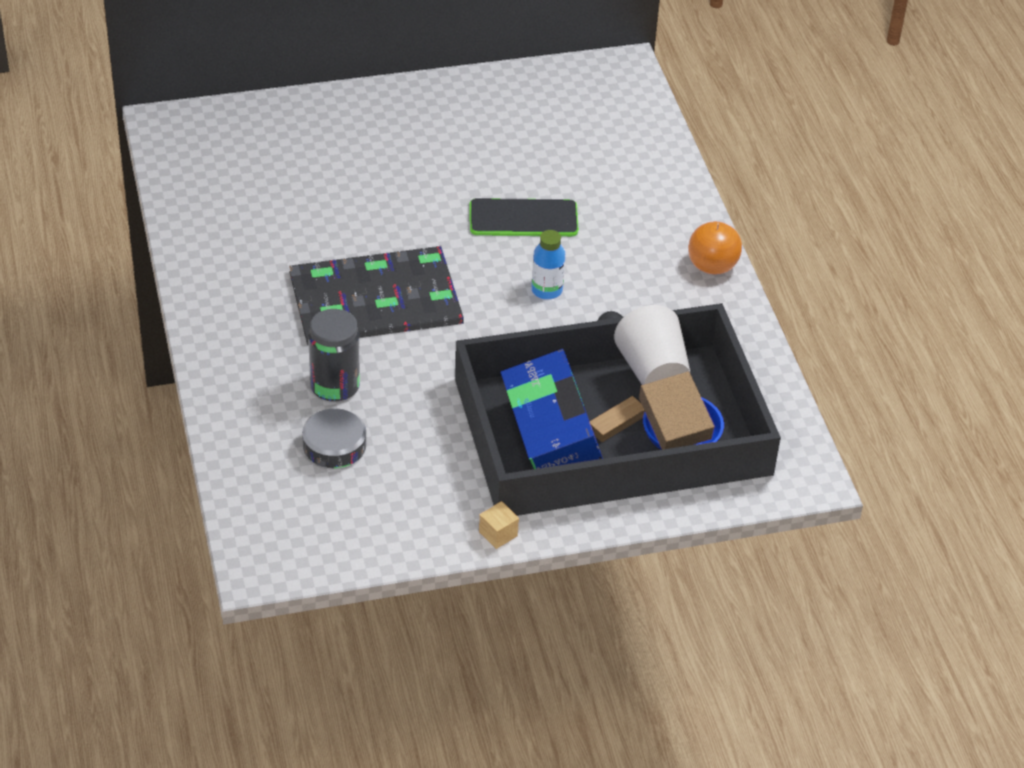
[request] nearer the camera? pixel (847,627) or the box at (676,411)
[reply] The box at (676,411)
[request] the depth at the bottle at (548,266) (meters)?
[reply] 3.20 m
[request] Check if pixel (318,266) is closer to camera than pixel (925,469).
[reply] Yes
